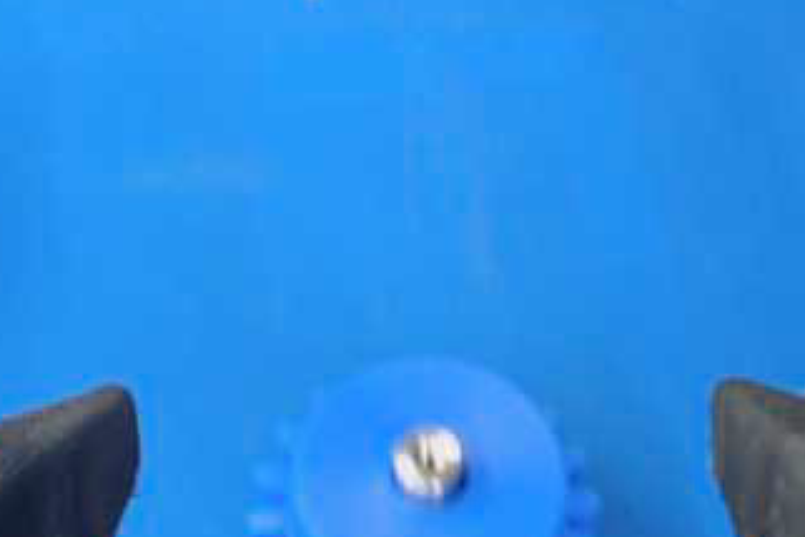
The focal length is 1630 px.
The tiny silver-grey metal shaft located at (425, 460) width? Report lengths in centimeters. roughly 1.3 centimeters
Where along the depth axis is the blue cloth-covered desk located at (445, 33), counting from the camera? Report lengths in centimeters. roughly 39.1 centimeters
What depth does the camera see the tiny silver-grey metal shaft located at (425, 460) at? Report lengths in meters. roughly 0.282 meters
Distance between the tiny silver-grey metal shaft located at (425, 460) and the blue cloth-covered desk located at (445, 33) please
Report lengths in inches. roughly 5.7 inches
